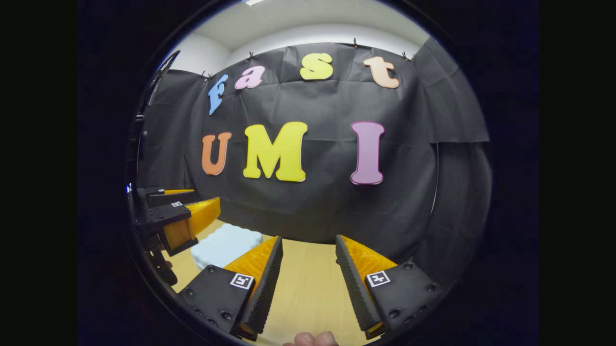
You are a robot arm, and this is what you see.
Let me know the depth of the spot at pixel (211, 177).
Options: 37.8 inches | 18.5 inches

37.8 inches

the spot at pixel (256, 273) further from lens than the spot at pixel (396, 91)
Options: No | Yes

No

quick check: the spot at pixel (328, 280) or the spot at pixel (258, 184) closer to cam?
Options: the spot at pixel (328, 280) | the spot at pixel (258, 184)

the spot at pixel (328, 280)

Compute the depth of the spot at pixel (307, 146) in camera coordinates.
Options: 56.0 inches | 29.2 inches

29.2 inches

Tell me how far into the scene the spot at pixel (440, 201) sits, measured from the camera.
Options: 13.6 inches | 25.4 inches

25.4 inches

